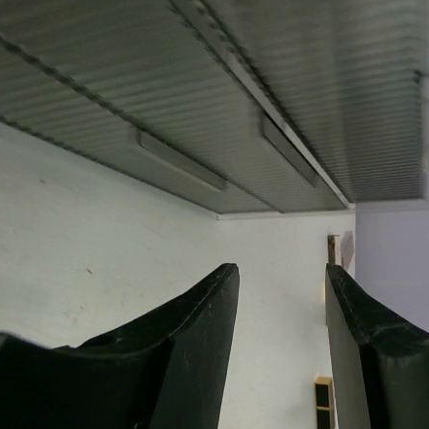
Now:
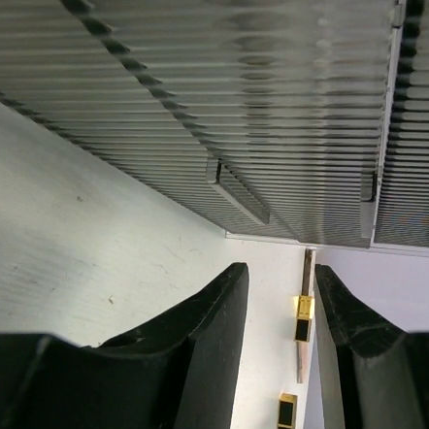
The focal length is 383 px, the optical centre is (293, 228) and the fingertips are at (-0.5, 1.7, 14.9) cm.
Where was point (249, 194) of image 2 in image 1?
[183, 156]
